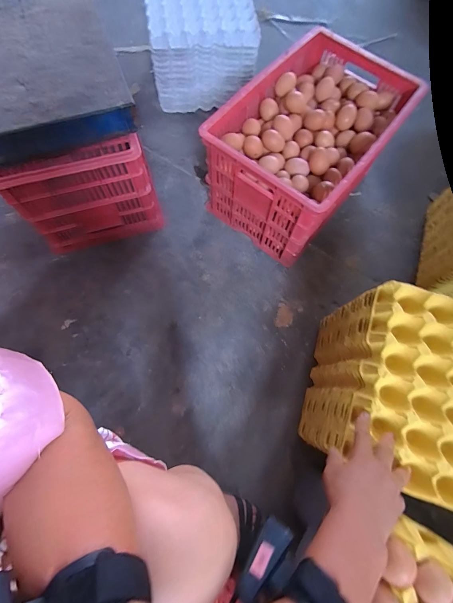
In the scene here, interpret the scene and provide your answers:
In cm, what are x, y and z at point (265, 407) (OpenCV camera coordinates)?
(9.2, 25.2, 68.7)

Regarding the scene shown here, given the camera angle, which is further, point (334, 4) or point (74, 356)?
point (334, 4)

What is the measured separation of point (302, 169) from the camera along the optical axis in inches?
25.93

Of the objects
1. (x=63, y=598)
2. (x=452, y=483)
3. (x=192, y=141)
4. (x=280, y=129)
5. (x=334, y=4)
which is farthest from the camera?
(x=334, y=4)

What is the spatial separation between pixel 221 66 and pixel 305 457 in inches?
41.88

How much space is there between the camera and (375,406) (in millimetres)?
423

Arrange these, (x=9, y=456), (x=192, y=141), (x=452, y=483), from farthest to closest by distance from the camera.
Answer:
(x=192, y=141) → (x=452, y=483) → (x=9, y=456)

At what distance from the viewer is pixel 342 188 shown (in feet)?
1.850

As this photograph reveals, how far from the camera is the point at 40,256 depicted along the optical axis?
790 mm

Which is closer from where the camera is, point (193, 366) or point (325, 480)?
point (325, 480)

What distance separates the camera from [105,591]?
0.154 meters

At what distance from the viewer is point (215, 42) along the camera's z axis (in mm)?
777

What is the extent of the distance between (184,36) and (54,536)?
3.337ft

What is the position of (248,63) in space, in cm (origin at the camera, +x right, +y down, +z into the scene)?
(6.5, -69.8, 84.5)

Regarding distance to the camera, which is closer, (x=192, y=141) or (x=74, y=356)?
(x=74, y=356)

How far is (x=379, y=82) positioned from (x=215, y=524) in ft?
3.064

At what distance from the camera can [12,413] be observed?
0.190m

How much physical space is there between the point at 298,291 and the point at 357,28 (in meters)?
1.117

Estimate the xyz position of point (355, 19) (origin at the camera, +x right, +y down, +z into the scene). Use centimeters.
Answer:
(50.5, -110.0, 112.6)

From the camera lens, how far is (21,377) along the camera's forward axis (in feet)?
0.693

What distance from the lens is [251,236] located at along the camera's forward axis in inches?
31.70

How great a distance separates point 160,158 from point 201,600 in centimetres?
100.0

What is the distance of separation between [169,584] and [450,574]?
0.363 metres
